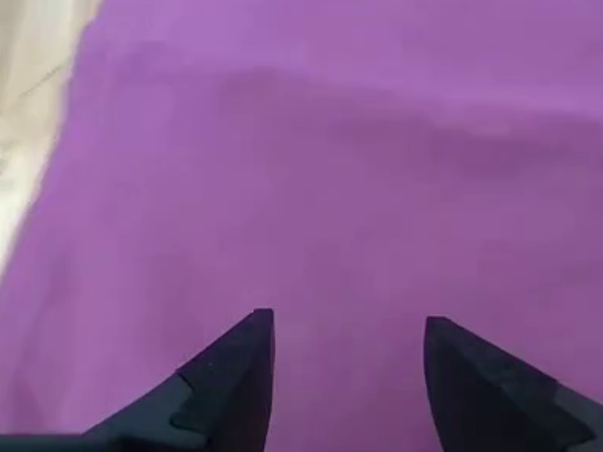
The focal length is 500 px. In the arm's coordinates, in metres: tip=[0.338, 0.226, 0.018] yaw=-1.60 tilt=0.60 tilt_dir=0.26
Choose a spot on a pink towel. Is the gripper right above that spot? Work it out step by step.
Pink towel: pixel (381, 146)
Spot straight below the gripper: (360, 335)
Gap right in the picture ≈ 0.006 m
Gap up in the picture ≈ 0.052 m
Picture right, in the arm's axes = (cos(yaw), sin(yaw)) = (cos(-1.60), sin(-1.60)) = (-0.029, -1.000)
Picture up, in the arm's axes = (-sin(yaw), cos(yaw)) = (1.000, -0.029)
Move = gap right × picture right + gap up × picture up = 0.006 × (-0.029, -1.000) + 0.052 × (1.000, -0.029) = (0.052, -0.008) m
Goal = tip + move = (0.338, 0.226) + (0.052, -0.008) = (0.390, 0.218) m
Length of the move = √(0.052² + (-0.008)²) = 0.053 m
Lined up (within 0.02 m)? 0.053 ≥ 0.02, so no
